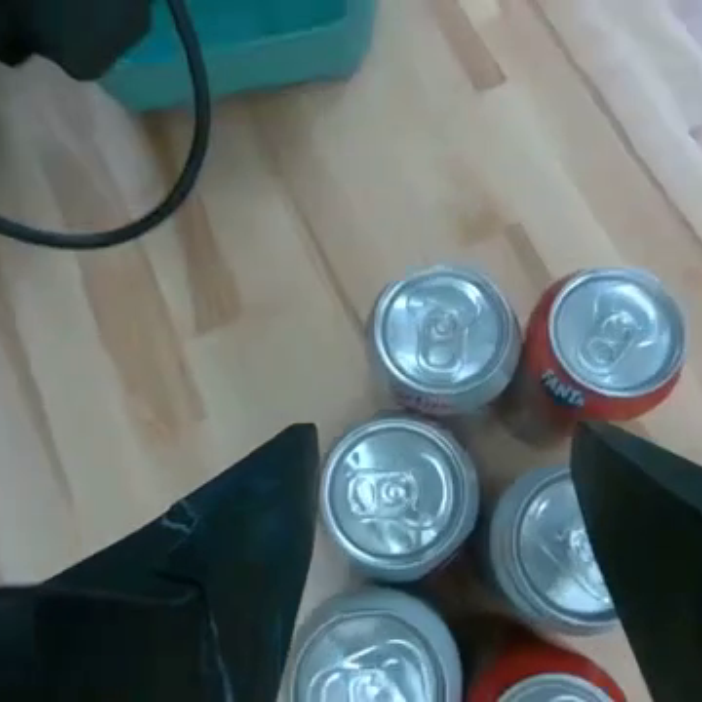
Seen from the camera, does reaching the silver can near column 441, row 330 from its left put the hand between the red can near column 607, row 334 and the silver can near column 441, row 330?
No.

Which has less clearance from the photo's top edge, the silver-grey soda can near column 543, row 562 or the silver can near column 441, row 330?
The silver can.

